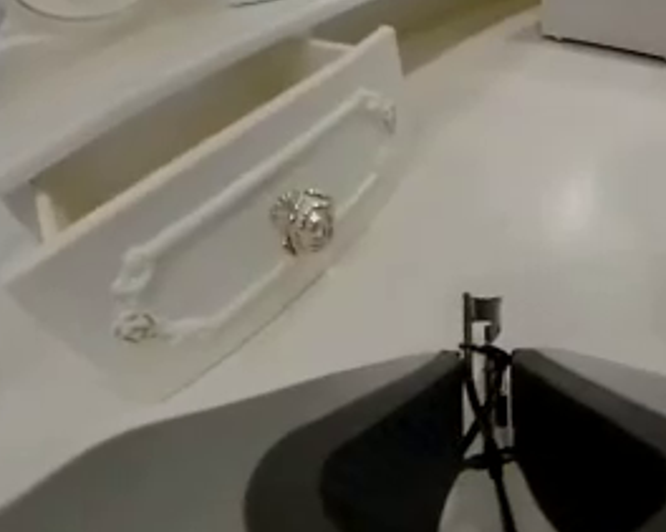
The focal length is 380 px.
1. From the camera's point of view, which is nearer: the point at (208, 190) or the point at (626, 59)?
point at (208, 190)
2. Range to the point at (263, 165), in cm?
12.4
3. How far off is the point at (425, 253) from whoever took this picture, in cm?
15.9
4. The point at (404, 311) is how far from the camera, in cm?
14.6
